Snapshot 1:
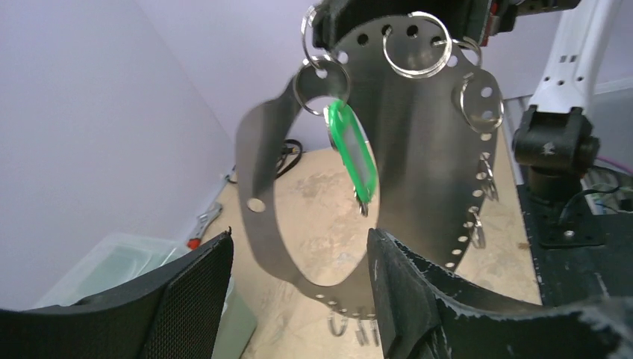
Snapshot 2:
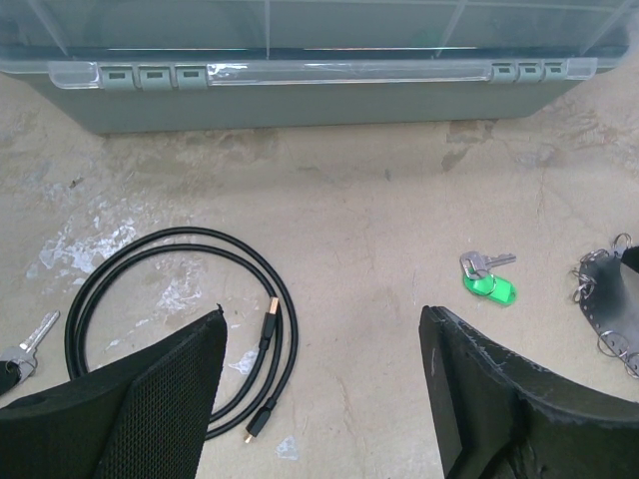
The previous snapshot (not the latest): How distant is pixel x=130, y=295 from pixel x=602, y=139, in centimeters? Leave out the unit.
68.8
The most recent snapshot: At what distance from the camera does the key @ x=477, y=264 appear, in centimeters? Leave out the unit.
36.1
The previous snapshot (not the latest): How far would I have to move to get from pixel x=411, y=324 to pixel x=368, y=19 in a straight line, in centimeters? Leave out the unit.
11.1
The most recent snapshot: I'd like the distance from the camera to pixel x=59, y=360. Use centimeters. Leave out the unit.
31.5
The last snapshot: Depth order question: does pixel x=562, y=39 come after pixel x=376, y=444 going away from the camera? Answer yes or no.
no
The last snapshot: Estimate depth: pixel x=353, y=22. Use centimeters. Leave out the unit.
24.7
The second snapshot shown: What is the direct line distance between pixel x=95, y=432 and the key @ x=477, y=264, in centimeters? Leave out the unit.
34.1
